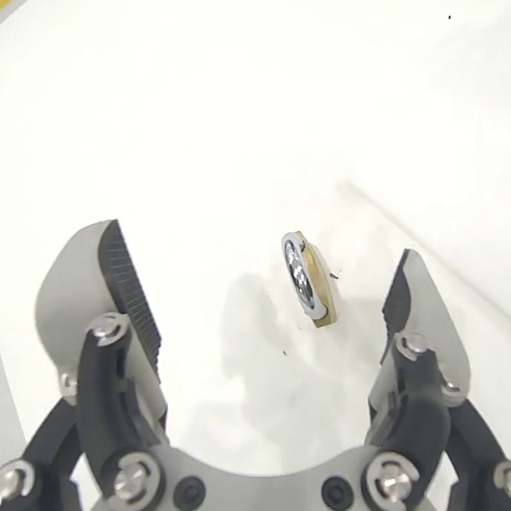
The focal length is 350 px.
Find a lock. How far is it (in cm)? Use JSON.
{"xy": [310, 290], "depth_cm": 16.6}
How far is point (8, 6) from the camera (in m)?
1.501
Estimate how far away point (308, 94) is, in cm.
20.5
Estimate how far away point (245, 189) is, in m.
0.206
